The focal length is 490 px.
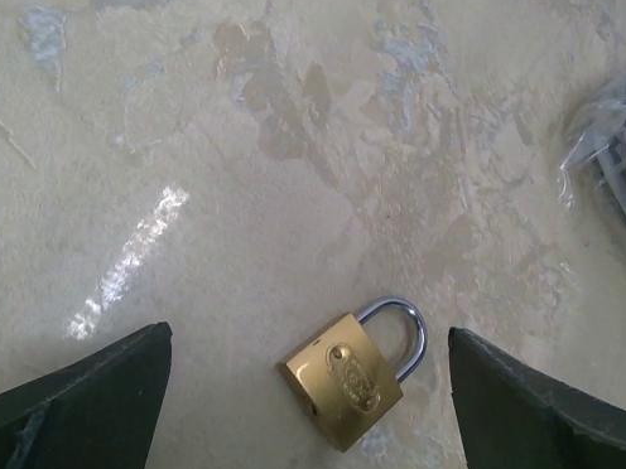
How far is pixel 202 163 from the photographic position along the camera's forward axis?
17.5 centimetres

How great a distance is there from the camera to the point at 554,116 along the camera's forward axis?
0.883ft

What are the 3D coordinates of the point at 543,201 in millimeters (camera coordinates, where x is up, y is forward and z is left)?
(17, 248, -118)

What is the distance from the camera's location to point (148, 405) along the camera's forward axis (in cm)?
13.0

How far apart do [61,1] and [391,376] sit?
0.169 meters

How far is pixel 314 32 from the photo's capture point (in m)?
0.211

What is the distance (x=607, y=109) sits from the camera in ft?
0.794

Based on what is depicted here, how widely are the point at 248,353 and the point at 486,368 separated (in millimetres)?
83

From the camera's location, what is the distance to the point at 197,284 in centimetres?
16.3

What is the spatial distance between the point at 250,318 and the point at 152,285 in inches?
1.33

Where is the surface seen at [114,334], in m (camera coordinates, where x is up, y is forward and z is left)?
(-0.030, 0.149, 0.060)

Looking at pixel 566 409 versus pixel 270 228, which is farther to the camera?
pixel 270 228

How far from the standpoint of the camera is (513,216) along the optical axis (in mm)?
235

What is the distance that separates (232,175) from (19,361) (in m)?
0.087

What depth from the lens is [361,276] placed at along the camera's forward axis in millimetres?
190

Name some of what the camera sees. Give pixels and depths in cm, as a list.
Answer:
- padlock [346, 381]: 16.4 cm
